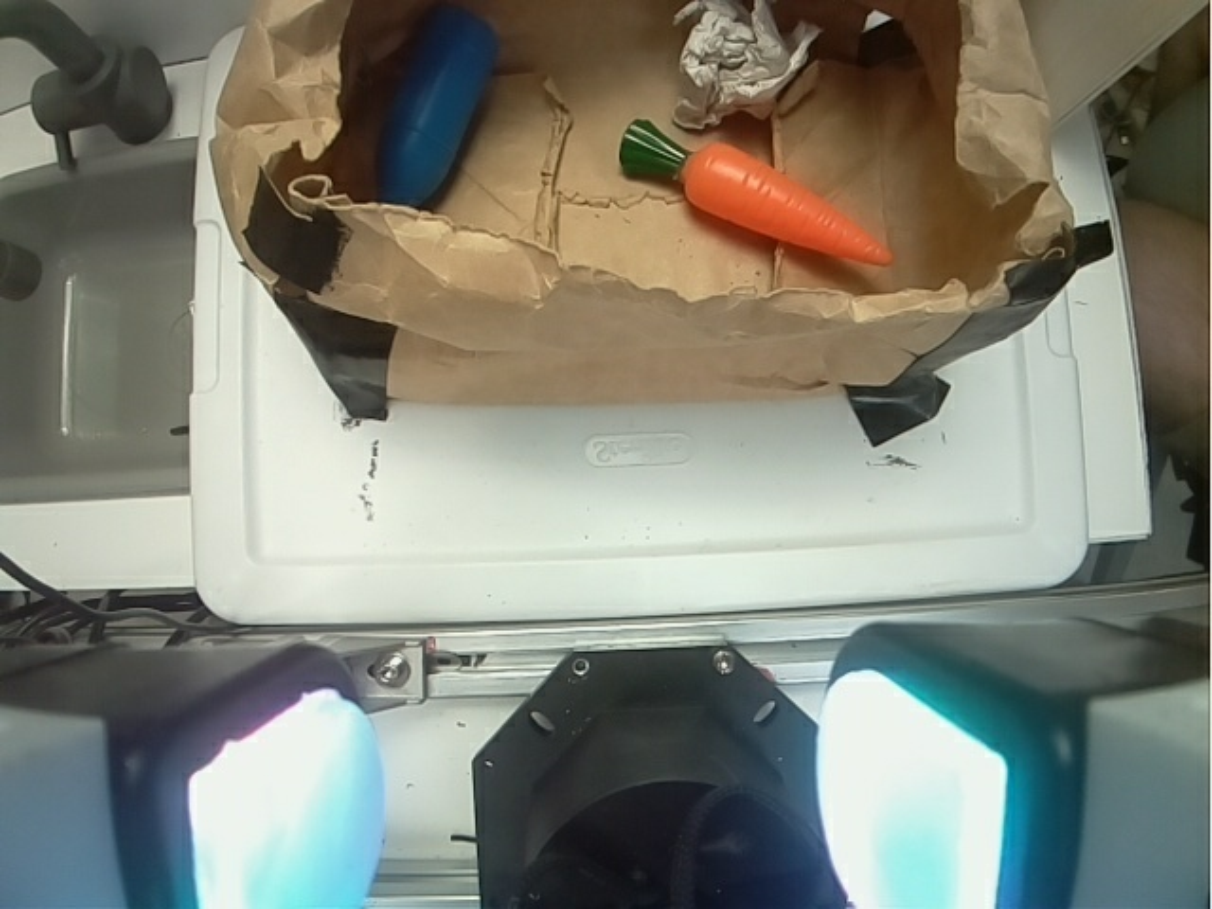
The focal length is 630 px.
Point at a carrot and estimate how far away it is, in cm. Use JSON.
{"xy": [730, 184], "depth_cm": 26.4}
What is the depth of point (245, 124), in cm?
19.3
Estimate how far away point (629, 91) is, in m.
0.290
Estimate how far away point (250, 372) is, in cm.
28.8
